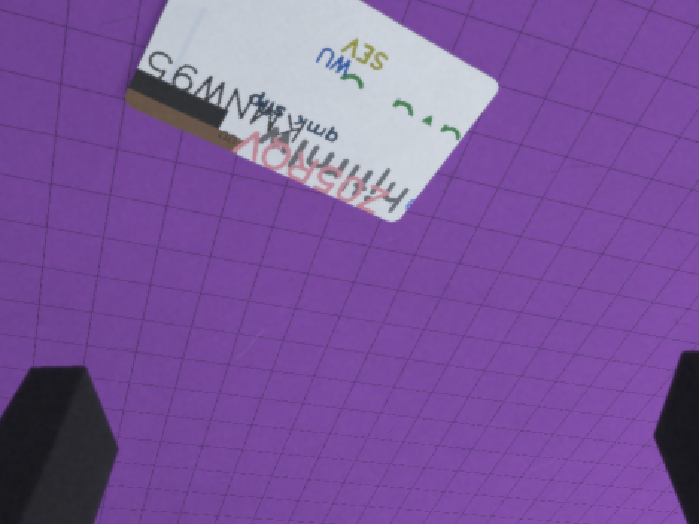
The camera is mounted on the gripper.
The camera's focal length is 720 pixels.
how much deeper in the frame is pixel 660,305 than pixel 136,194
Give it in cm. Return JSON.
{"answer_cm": 5.0}
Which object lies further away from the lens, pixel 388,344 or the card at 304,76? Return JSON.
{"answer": "pixel 388,344"}
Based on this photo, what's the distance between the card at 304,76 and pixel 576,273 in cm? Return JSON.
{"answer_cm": 11.8}
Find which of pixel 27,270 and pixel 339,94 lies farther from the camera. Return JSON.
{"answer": "pixel 27,270"}
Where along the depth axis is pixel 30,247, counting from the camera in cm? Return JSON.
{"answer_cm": 21.5}
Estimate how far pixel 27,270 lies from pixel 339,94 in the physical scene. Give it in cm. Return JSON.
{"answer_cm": 10.9}
